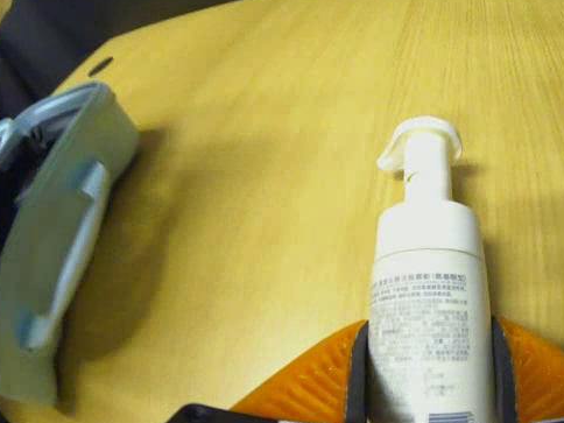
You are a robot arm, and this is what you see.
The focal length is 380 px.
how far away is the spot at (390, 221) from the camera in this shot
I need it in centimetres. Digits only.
13.9

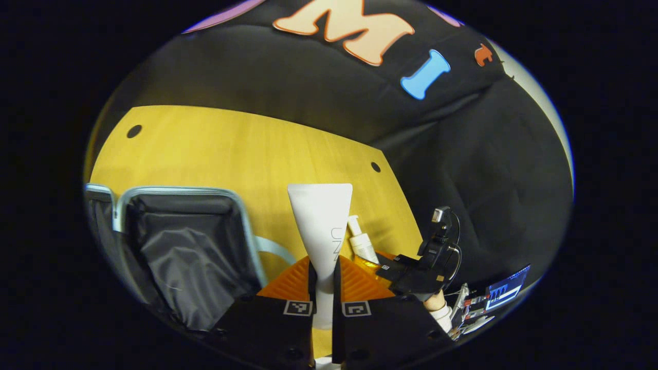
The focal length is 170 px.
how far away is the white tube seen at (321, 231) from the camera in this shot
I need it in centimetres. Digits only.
11.3

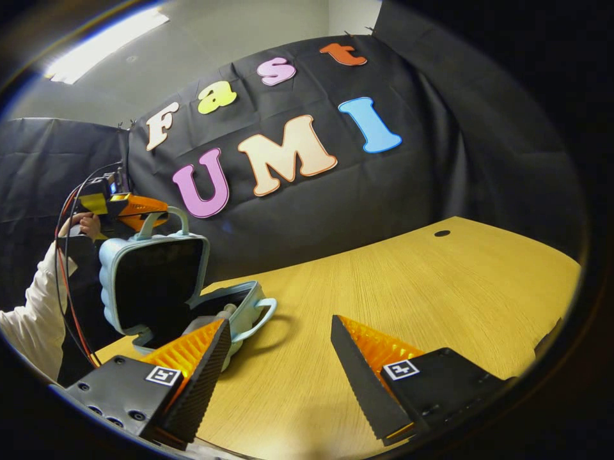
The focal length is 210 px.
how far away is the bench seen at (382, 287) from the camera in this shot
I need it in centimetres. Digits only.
39.9

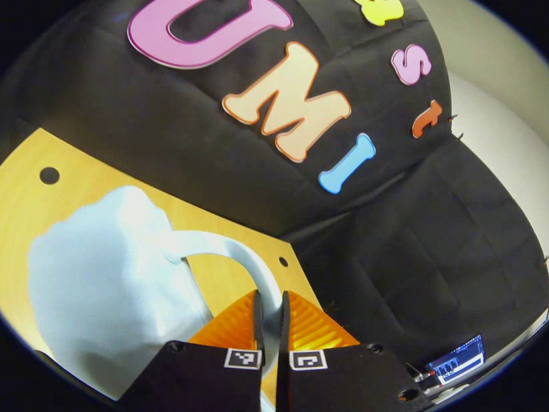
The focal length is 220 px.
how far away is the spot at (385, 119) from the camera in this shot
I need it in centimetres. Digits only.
65.9

